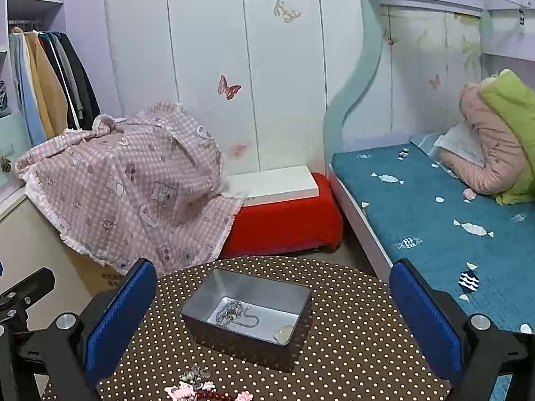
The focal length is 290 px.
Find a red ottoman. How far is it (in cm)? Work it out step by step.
Position in the image: (300, 225)
Opposite edges: (235, 218), (339, 210)
Size in the image = sqrt((339 - 235)^2 + (218 - 210)^2) = 104 px
Actual size: about 50.5 cm
Distance from the camera = focal length * actual size / size in the image = 290 * 50.5 / 104 = 140.8 cm
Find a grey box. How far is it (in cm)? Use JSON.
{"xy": [271, 303], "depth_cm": 38.3}
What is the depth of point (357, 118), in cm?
156.8
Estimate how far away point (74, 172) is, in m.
0.802
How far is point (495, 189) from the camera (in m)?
0.969
